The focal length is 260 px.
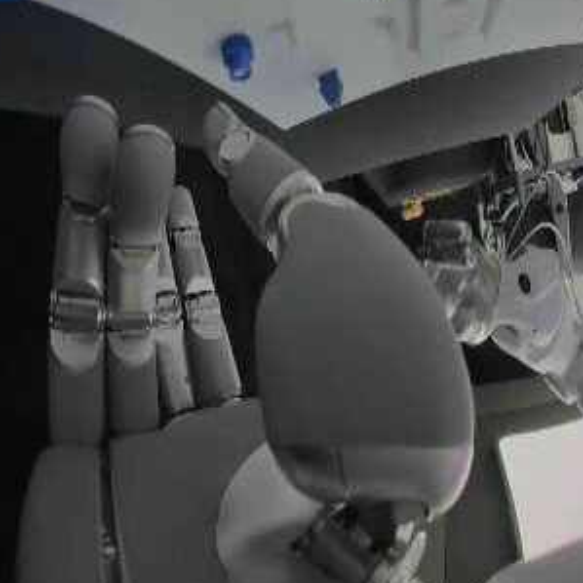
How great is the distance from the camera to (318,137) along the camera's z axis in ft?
1.198

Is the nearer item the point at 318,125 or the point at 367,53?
the point at 367,53

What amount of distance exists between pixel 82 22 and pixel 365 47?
19.9 centimetres

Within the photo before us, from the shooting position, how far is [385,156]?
21.46 inches

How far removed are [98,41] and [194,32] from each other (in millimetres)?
60

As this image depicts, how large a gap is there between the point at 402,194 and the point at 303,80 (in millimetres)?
1259

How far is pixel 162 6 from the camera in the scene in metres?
0.093

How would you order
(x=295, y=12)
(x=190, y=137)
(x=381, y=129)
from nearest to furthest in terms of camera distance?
(x=295, y=12), (x=190, y=137), (x=381, y=129)

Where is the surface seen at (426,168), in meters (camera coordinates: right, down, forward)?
(0.690, -0.465, 1.182)

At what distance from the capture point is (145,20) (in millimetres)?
96

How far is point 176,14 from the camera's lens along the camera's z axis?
0.332ft

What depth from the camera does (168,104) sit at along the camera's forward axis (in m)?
0.189

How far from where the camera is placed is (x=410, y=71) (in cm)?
20.8

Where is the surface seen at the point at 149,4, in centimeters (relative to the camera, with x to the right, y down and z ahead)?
(-6.9, -11.9, 8.8)

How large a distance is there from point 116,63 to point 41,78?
0.185 feet

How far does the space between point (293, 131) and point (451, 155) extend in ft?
3.684

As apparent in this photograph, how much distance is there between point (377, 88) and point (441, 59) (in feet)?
0.235

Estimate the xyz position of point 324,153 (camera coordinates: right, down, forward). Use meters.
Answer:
(0.064, -0.196, 0.445)

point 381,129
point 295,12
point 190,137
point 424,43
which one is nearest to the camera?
point 295,12

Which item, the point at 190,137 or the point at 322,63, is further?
the point at 190,137

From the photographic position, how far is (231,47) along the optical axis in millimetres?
132

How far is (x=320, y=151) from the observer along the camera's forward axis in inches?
16.99

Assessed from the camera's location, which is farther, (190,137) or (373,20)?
(190,137)
